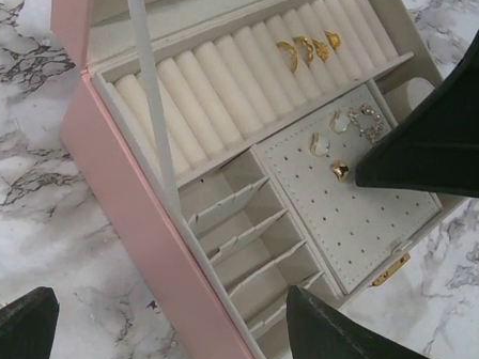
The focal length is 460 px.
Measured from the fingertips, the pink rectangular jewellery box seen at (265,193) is twelve centimetres away.
